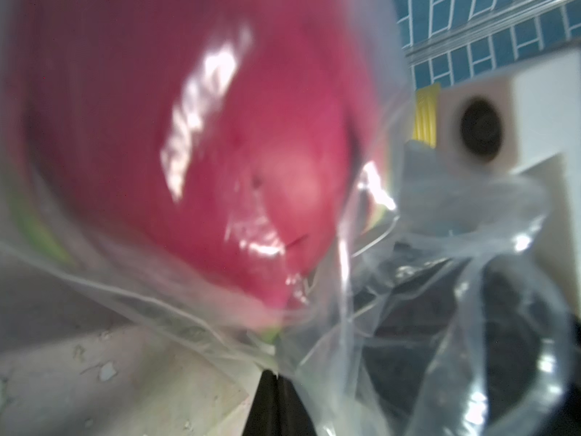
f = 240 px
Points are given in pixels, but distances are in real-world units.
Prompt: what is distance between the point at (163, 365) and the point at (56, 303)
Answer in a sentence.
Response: The vector from the point at (163, 365) to the point at (56, 303) has a length of 4.7 cm.

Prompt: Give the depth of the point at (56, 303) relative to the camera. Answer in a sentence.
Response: The distance between the camera and the point at (56, 303) comes out to 7.2 cm.

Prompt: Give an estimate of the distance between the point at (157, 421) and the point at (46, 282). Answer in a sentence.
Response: As the crow flies, the point at (157, 421) to the point at (46, 282) is 6.7 cm.

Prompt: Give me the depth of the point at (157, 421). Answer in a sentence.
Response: The range from the camera to the point at (157, 421) is 9.3 cm.

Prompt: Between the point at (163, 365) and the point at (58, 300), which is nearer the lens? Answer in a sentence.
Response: In the comparison between the point at (58, 300) and the point at (163, 365), the closer to the camera is the point at (58, 300).

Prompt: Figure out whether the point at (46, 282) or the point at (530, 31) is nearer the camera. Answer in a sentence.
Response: Of the point at (530, 31) and the point at (46, 282), the lower depth value goes to the point at (46, 282).

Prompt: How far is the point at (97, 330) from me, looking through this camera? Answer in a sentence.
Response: From the lens, the point at (97, 330) is about 8.0 cm away.

